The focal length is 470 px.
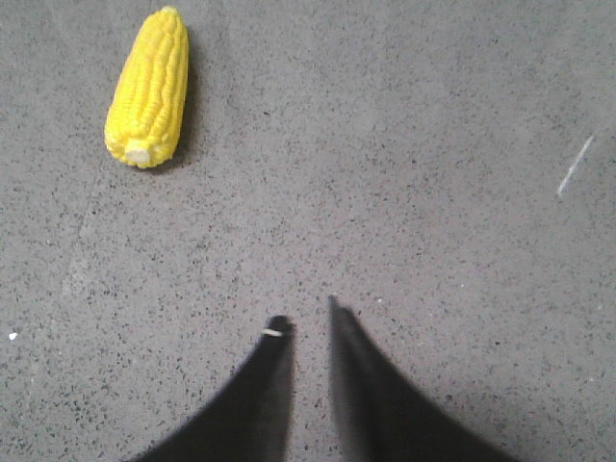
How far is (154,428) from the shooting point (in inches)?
9.94

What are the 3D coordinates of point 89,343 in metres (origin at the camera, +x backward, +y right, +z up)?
(-0.280, -0.126, -0.072)

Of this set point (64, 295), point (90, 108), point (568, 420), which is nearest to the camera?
point (568, 420)

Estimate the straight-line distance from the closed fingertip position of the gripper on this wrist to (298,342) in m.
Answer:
0.17

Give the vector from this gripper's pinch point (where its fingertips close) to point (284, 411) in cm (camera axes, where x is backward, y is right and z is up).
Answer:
(2.6, -0.7, -0.4)

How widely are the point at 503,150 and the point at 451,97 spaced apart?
6.7cm

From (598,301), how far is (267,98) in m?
0.28

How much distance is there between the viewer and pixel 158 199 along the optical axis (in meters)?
0.34

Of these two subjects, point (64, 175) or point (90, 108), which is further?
point (90, 108)

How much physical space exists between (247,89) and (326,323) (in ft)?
0.72

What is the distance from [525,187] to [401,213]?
0.304 ft

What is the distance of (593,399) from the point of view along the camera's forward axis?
25.8 cm

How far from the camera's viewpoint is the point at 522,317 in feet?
0.94

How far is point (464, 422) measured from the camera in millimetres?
252

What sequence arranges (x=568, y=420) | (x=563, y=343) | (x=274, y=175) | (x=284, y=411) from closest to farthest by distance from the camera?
(x=284, y=411) → (x=568, y=420) → (x=563, y=343) → (x=274, y=175)

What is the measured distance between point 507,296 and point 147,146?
25.5 cm

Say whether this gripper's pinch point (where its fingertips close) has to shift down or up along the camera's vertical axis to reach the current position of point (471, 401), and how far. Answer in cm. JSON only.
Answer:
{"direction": "down", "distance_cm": 6.6}

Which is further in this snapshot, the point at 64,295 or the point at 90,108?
the point at 90,108

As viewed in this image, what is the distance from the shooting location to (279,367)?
0.09 m

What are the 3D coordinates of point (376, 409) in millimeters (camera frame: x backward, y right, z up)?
(-73, 11, -29)

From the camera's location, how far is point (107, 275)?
30.5 cm

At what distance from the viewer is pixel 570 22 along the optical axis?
456mm

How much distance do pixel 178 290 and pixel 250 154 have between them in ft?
0.40

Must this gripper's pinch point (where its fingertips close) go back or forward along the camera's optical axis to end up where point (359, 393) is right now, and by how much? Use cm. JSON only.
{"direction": "back", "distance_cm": 3.8}

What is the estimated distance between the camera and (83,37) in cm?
45.1

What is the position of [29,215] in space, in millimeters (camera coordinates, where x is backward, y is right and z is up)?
(-333, -192, 3)

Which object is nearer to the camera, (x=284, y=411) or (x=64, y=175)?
(x=284, y=411)
